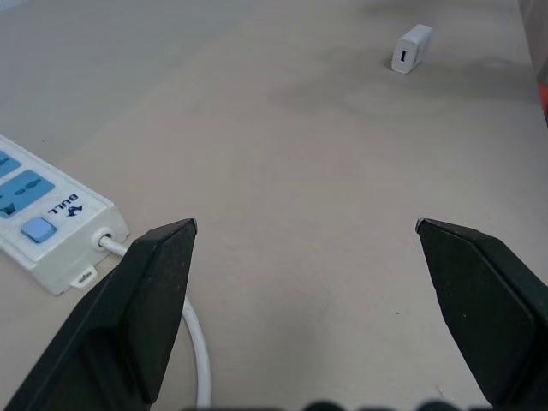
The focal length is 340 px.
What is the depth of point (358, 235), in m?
0.228
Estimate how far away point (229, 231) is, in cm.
23.5
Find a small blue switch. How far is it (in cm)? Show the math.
Pixel: (36, 229)
Edge pixels: (29, 238), (46, 221)
Size in the image = sqrt((46 - 29)^2 + (238 - 221)^2) = 24 px
Actual size: about 1.2 cm
Depth = focal length * actual size / size in the image = 340 * 1.2 / 24 = 17.0 cm
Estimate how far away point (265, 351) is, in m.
0.181
